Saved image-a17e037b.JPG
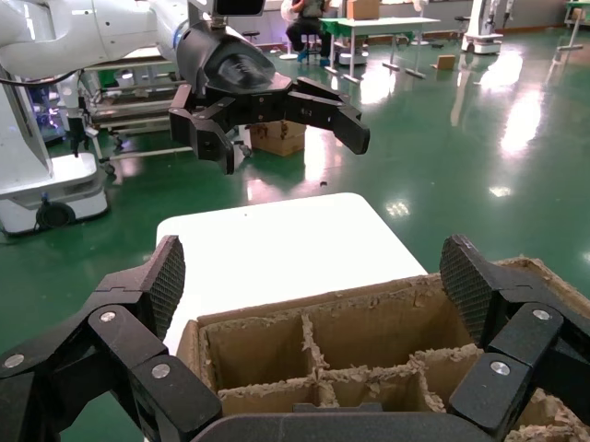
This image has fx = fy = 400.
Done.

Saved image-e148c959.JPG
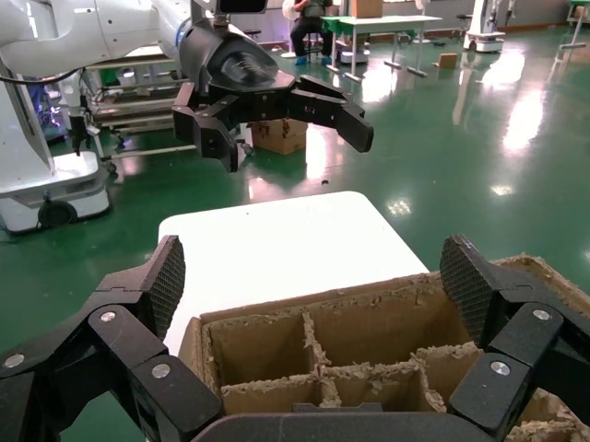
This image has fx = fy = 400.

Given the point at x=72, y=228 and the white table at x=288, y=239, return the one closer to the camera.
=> Of the point at x=72, y=228 and the white table at x=288, y=239, nearest the camera position is the white table at x=288, y=239.
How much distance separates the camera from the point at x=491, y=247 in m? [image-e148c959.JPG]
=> The distance between the lens and the point at x=491, y=247 is 2.13 m.
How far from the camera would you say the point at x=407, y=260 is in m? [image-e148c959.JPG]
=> The distance between the lens and the point at x=407, y=260 is 0.89 m.
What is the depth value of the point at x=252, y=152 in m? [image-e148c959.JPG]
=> Looking through the camera, the point at x=252, y=152 is about 3.13 m away.
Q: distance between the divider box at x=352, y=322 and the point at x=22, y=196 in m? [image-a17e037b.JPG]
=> The vector from the divider box at x=352, y=322 to the point at x=22, y=196 has a length of 2.30 m.
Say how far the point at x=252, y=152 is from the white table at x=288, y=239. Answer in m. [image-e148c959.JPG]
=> The distance separating the point at x=252, y=152 and the white table at x=288, y=239 is roughly 2.26 m.
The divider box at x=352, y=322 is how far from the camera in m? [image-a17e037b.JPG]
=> Measured from the camera, the divider box at x=352, y=322 is 0.44 m away.
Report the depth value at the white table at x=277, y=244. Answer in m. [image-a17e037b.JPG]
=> The estimated depth of the white table at x=277, y=244 from the camera is 0.96 m.
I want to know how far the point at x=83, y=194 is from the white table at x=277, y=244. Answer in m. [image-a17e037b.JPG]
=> The distance of the point at x=83, y=194 from the white table at x=277, y=244 is about 1.79 m.
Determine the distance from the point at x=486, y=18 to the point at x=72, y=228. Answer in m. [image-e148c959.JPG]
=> The direct distance between the point at x=486, y=18 and the point at x=72, y=228 works out to 6.53 m.
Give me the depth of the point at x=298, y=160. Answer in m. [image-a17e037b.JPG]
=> The point at x=298, y=160 has a depth from the camera of 3.05 m.
